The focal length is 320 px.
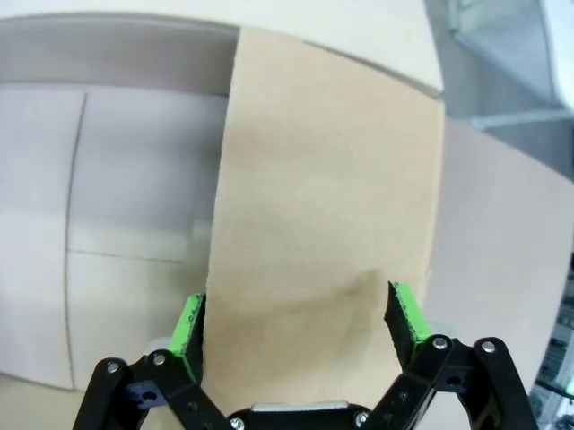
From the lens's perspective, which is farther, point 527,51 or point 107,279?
point 527,51

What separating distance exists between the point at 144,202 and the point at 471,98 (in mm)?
1630

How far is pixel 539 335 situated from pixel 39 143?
2.272 feet

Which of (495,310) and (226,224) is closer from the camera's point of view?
(226,224)

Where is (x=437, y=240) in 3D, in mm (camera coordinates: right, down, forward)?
(151, 17, 306)

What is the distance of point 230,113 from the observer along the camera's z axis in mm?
122

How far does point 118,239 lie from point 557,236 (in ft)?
1.911

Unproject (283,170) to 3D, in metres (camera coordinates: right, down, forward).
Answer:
(-0.001, -0.021, 0.130)

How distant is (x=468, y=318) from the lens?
33.6 centimetres

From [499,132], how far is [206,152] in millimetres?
1787

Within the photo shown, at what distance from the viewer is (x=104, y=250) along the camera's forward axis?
21.1cm

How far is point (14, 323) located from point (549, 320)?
0.716 m

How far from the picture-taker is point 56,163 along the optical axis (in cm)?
19.3

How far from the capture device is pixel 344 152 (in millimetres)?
142

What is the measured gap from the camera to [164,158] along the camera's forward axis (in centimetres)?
21.9

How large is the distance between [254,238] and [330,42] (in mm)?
100

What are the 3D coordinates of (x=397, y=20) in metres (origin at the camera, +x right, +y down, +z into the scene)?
(0.065, -0.120, 0.159)

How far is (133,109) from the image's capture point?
208 mm

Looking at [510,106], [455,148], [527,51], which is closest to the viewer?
[455,148]

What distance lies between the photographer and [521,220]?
0.354 meters

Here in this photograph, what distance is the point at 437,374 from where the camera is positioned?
0.081 metres

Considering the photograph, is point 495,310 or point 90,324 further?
point 495,310

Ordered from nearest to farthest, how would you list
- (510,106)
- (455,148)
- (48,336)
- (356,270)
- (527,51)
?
(356,270)
(48,336)
(455,148)
(527,51)
(510,106)
